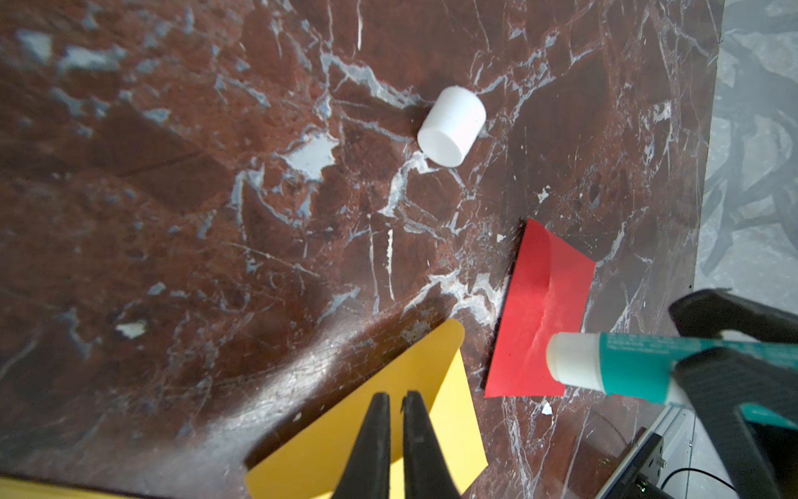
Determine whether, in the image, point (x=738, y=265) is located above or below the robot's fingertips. Point (x=738, y=265) appears above the robot's fingertips in the image.
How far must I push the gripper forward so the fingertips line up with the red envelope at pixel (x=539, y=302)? 94 mm more.
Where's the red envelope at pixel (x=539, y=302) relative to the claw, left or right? Pretty sure it's right.
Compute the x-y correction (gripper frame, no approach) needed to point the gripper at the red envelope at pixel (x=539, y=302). It's 98 mm to the right and 30 mm down.
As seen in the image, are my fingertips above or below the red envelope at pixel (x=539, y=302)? The fingertips appear below the red envelope at pixel (x=539, y=302) in the image.
